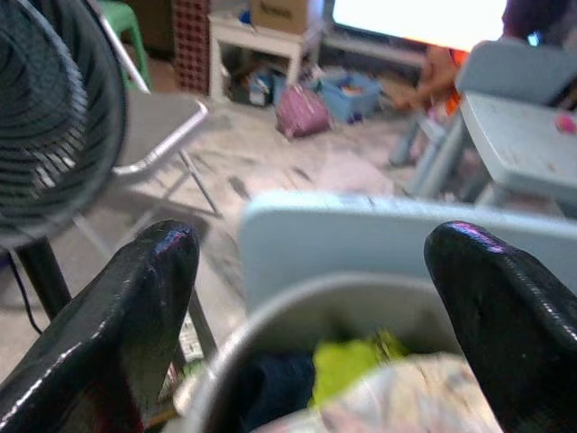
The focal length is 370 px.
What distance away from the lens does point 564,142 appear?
3.492ft

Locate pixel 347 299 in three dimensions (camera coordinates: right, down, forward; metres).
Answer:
(0.056, 0.081, 0.360)

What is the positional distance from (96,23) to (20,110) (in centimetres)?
9.6

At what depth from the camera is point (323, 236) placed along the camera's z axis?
0.363m

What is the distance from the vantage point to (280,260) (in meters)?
0.379

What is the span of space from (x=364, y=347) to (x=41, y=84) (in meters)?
0.376

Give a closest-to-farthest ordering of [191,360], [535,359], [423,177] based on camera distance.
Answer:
[535,359], [191,360], [423,177]

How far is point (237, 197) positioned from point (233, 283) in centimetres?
41.8

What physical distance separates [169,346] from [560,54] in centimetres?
157.4

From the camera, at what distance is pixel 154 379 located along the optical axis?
74 mm

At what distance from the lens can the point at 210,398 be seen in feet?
0.823

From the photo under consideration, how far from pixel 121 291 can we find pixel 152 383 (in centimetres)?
2.3

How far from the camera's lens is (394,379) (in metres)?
0.311

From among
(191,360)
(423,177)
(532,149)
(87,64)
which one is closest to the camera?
(87,64)

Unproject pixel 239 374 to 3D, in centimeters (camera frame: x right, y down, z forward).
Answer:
(-4.1, 12.4, 28.6)

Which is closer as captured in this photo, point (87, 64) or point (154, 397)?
point (154, 397)

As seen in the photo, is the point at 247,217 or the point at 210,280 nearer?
the point at 247,217

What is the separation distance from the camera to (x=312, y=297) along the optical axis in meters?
0.337

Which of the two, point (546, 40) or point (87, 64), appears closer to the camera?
point (87, 64)

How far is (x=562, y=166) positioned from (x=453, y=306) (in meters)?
1.094

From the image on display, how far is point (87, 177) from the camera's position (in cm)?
34.6

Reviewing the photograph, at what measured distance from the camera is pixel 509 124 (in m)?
1.113

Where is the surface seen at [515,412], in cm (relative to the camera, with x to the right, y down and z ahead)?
(4.3, 3.7, 6.9)
